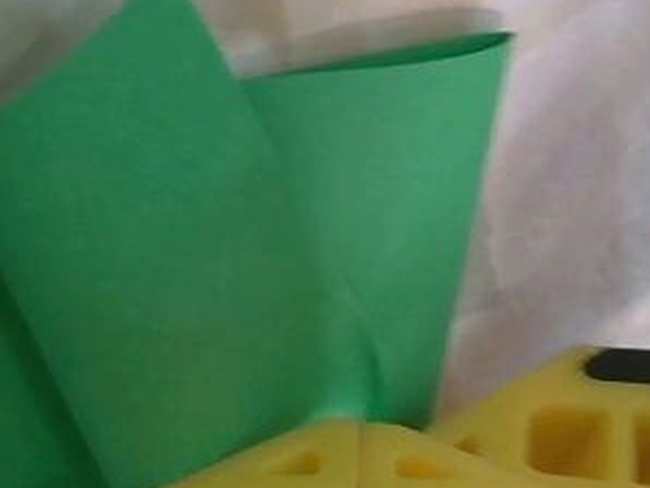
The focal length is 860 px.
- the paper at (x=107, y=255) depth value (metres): 0.07
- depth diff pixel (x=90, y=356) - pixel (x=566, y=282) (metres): -0.08
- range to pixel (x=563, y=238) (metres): 0.14
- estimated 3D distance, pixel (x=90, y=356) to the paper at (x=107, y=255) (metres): 0.01
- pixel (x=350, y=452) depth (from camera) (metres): 0.08
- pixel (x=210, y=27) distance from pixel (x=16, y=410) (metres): 0.04
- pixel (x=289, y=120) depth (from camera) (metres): 0.08
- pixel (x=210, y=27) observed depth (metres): 0.07
